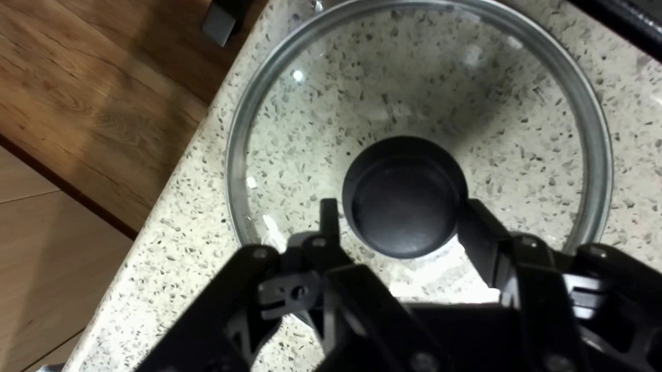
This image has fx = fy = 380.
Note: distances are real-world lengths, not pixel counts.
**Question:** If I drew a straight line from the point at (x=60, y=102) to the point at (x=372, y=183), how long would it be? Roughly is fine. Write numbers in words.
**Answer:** one hundred thirty-nine centimetres

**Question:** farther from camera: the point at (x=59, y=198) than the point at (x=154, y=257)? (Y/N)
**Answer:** Y

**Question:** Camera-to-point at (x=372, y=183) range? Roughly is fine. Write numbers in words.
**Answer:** fifteen centimetres

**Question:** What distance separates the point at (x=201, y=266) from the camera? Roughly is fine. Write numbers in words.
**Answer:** twenty-four centimetres

